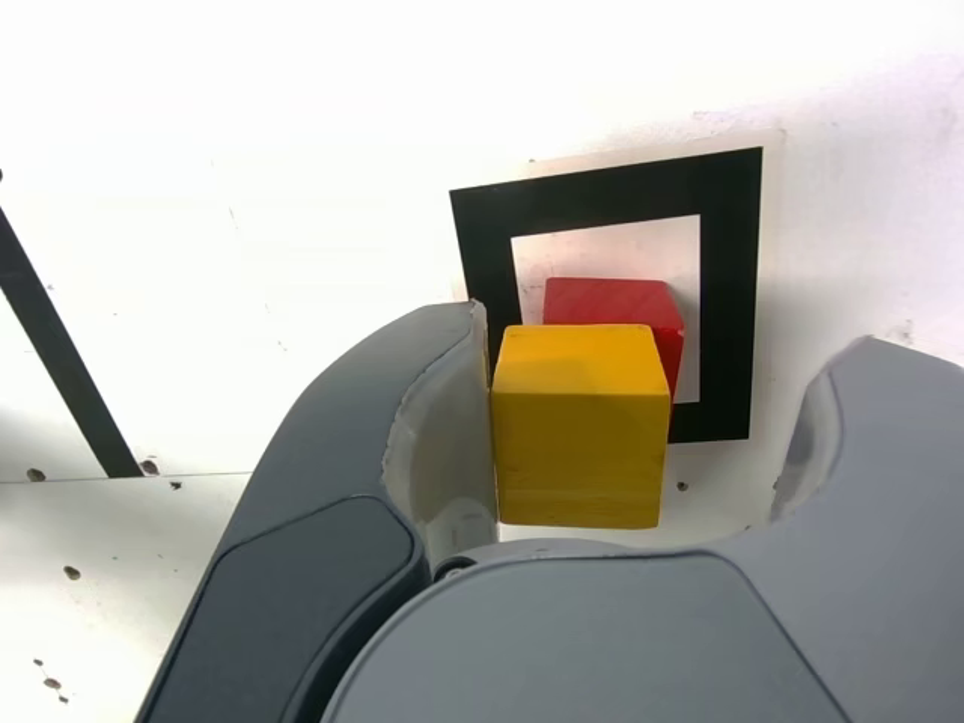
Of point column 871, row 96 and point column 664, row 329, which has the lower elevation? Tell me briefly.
It's point column 871, row 96.
